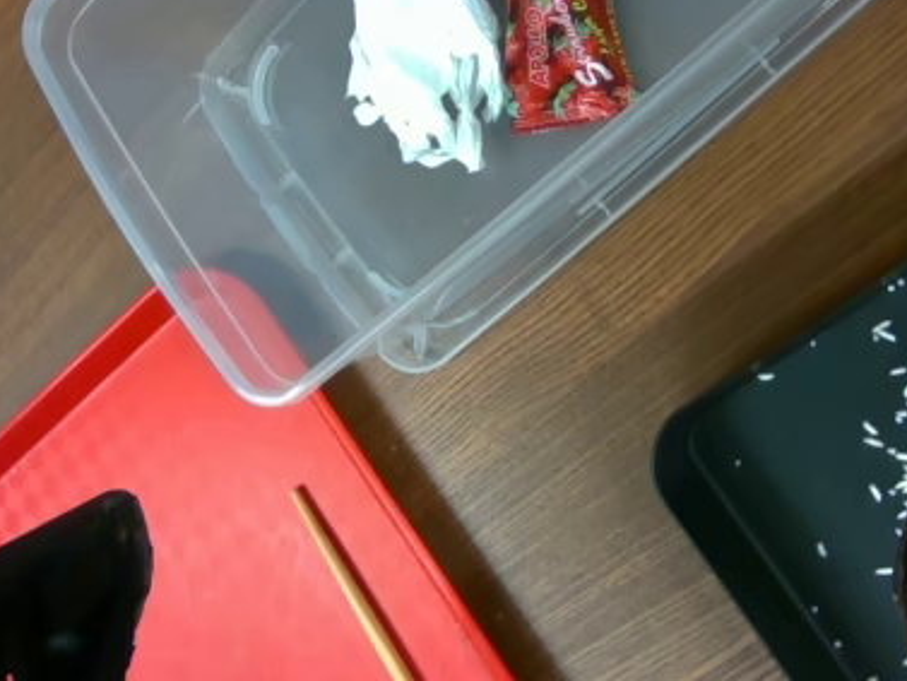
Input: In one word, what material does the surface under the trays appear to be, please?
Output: Wood
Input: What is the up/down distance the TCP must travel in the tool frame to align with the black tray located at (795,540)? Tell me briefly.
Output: 6.3 inches down in the tool frame.
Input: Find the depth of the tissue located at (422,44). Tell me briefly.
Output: About 12.6 inches from the camera.
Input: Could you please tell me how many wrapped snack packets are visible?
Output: Just one
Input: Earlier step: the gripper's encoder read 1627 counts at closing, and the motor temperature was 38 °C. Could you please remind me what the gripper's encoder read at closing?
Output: 1627 counts
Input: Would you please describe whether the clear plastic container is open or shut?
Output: The clear plastic container is open.
